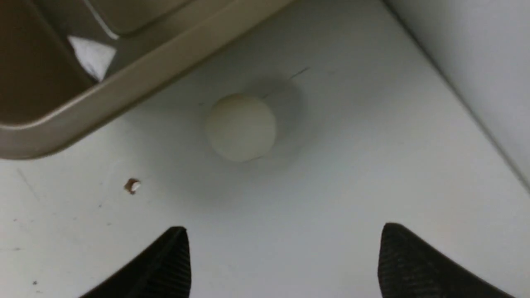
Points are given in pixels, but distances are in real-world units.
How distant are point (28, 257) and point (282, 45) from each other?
199 millimetres

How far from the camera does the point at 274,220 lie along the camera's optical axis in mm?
230

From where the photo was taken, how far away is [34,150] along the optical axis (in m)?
0.139

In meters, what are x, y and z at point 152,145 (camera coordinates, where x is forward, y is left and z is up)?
(0.229, 0.074, 0.006)

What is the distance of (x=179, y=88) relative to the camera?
23.2cm

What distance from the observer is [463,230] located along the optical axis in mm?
235

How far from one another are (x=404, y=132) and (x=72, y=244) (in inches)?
8.39

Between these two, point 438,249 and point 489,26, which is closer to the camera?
point 489,26

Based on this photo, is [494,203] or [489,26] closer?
[489,26]

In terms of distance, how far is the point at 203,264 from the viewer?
22.6cm

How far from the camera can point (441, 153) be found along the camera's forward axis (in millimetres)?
239

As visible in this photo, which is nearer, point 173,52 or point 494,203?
point 173,52

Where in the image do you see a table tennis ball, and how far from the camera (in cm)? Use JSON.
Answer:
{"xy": [240, 128], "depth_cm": 23.2}

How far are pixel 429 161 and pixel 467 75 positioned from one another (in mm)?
60

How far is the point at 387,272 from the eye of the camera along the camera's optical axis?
0.365 ft

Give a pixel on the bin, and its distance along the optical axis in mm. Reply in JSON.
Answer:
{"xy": [136, 82], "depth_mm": 138}

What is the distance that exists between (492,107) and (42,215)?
0.285 meters

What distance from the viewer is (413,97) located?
241 mm

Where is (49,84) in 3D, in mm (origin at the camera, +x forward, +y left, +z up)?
(193, 114, 36)
